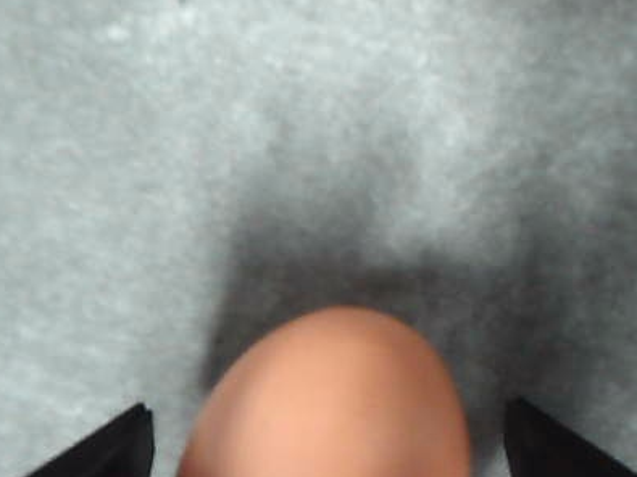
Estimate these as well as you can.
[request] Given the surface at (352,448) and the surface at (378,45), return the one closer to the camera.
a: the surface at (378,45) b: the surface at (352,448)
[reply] b
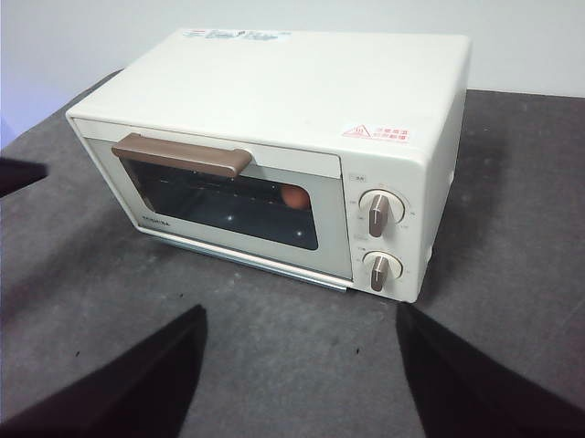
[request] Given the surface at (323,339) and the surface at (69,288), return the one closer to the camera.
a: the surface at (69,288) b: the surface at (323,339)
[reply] b
